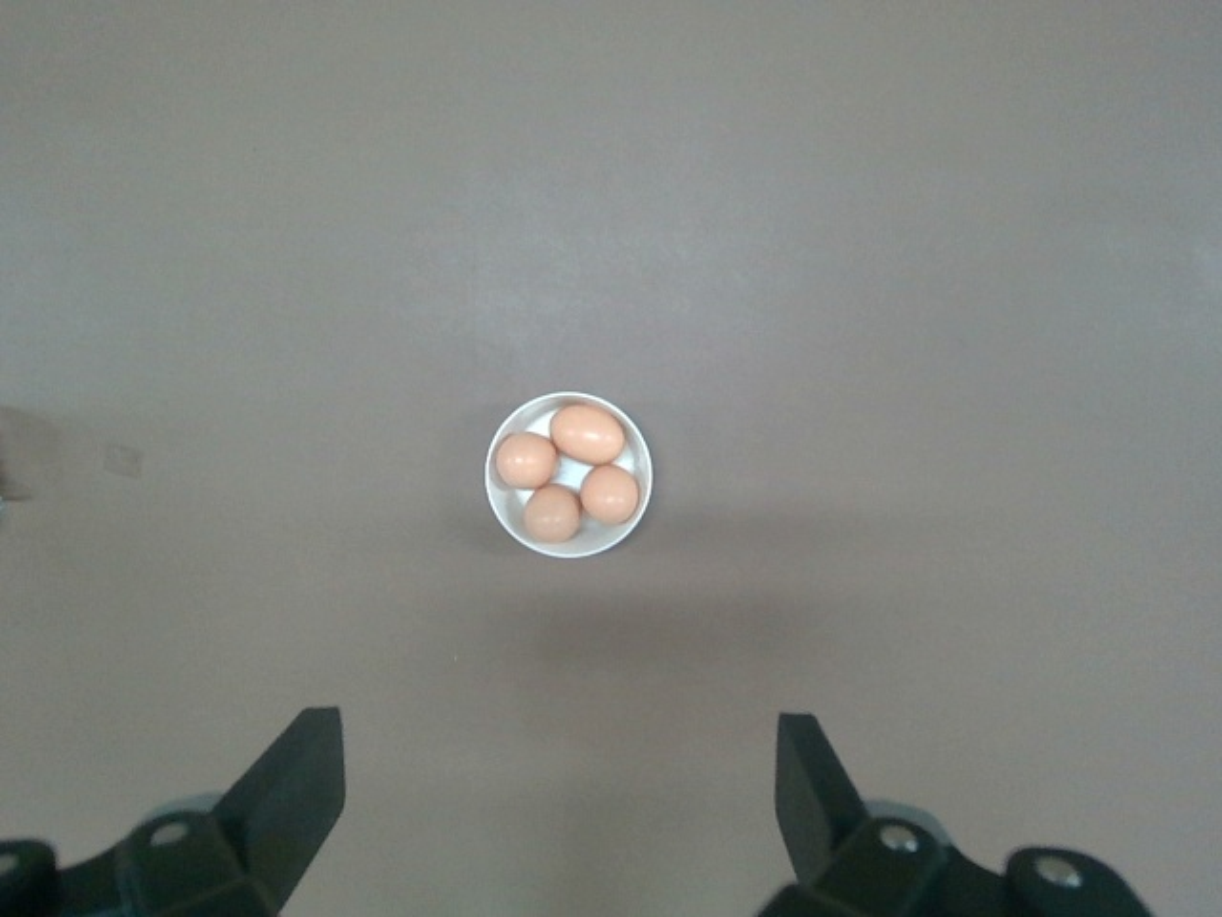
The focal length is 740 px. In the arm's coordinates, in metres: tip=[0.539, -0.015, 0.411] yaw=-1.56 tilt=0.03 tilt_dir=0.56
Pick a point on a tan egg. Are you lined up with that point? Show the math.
Tan egg: pixel (608, 488)
Spot straight below the gripper: (604, 500)
Gap right in the picture: about 0.003 m
Gap up in the picture: about 0.008 m
Picture right, in the arm's axes = (cos(yaw), sin(yaw)) = (cos(-1.56), sin(-1.56)) = (0.011, -1.000)
Picture up, in the arm's axes = (-sin(yaw), cos(yaw)) = (1.000, 0.011)
Move = gap right * picture right + gap up * picture up = 0.003 * (0.011, -1.000) + 0.008 * (1.000, 0.011) = (0.008, -0.003) m
Goal = tip + move = (0.539, -0.015) + (0.008, -0.003) = (0.547, -0.018) m
Distance to move = sqrt(0.008^2 + (-0.003)^2) = 0.009 m
Lined up (within 0.02 m)? 0.009 < 0.02, so yes
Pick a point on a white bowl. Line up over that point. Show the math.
White bowl: pixel (531, 419)
Spot straight below the gripper: (604, 500)
Gap right in the picture: about -0.053 m
Gap up in the picture: about 0.058 m
Picture right, in the arm's axes = (cos(yaw), sin(yaw)) = (cos(-1.56), sin(-1.56)) = (0.011, -1.000)
Picture up, in the arm's axes = (-sin(yaw), cos(yaw)) = (1.000, 0.011)
Move = gap right * picture right + gap up * picture up = -0.053 * (0.011, -1.000) + 0.058 * (1.000, 0.011) = (0.057, 0.054) m
Goal = tip + move = (0.539, -0.015) + (0.057, 0.054) = (0.596, 0.039) m
Distance to move = sqrt(0.057^2 + 0.054^2) = 0.079 m
Lined up before moving (within 0.02 m)? 0.079 >= 0.02, so no
